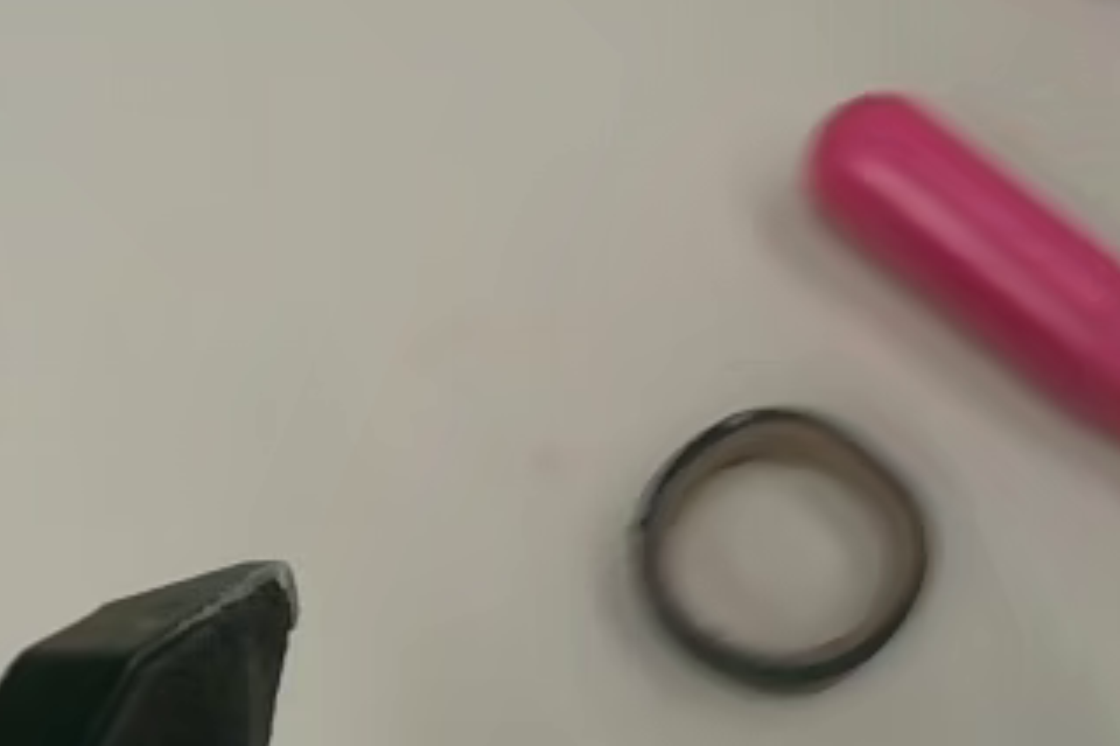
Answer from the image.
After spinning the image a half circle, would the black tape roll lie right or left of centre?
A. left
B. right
A
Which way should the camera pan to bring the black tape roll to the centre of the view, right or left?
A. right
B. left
A
